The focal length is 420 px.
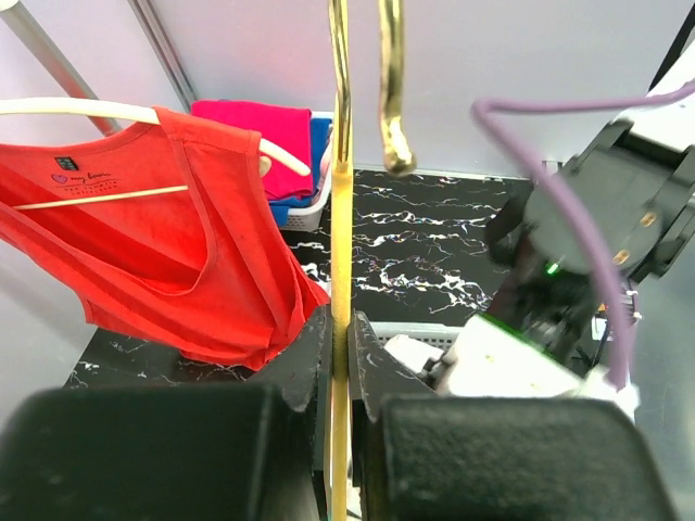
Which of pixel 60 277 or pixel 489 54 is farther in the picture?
pixel 489 54

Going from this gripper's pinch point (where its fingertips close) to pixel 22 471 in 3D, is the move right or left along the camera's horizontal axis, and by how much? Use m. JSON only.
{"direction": "left", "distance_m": 0.021}

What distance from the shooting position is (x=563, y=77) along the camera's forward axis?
70.2 centimetres

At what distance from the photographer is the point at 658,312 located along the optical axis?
25.72 inches

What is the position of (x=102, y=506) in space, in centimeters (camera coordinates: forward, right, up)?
(2.8, -1.7, -1.6)

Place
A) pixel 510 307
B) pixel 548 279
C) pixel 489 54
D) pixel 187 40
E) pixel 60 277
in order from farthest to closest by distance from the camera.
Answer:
pixel 187 40 > pixel 489 54 > pixel 60 277 > pixel 510 307 > pixel 548 279

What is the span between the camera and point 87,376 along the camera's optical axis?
0.713 metres

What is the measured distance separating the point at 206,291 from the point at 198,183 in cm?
19.6

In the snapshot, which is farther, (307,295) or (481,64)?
(481,64)

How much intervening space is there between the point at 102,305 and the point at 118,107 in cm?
32.0

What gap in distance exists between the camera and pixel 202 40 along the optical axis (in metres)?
0.793

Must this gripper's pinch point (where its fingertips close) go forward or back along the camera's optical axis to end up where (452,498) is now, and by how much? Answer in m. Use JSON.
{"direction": "back", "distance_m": 0.111}

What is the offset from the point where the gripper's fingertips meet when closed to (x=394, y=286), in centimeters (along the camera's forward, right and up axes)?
(58.5, 8.1, -1.8)

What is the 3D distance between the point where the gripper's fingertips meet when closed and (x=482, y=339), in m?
0.068

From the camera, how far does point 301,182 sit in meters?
0.755

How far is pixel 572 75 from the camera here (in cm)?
69.7

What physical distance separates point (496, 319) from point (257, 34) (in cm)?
72.2

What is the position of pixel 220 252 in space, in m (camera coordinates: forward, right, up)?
(0.452, -0.137, 0.013)

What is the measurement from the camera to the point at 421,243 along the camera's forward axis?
2.549 ft

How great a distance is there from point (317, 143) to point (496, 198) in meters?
0.359

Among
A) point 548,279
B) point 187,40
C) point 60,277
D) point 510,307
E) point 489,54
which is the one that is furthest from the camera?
point 187,40

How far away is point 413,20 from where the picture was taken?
678 millimetres

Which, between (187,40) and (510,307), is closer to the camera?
(510,307)

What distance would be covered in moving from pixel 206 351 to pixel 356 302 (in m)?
0.254

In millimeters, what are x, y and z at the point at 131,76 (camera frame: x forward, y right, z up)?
(765, -396, 343)

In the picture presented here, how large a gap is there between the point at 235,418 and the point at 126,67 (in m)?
0.888

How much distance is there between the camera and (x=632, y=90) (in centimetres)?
69.5
